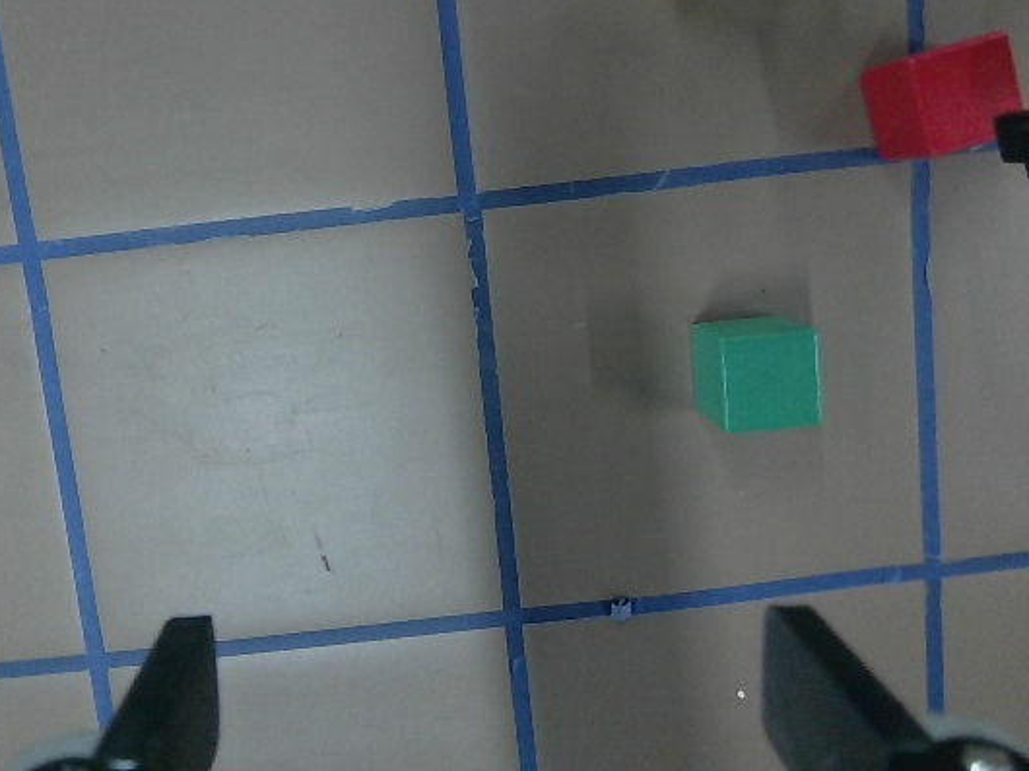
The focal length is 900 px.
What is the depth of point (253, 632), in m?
0.519
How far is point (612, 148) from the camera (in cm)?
48.1
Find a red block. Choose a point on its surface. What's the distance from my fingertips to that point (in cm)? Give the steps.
Where the fingertips would meet: pixel (482, 631), depth: about 16.0 cm
Red block: pixel (936, 101), depth: about 42.8 cm
Ahead = object depth - fingertip depth = 42.8 - 16.0 = 26.8 cm
Right of the fingertips: about 23.7 cm
Down from the fingertips: about -15.6 cm
Distance = sqrt(ahead^2 + right^2 + down^2) = sqrt(26.8^2 + 23.7^2 + (-15.6)^2) = 39.0 cm
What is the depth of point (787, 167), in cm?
48.2
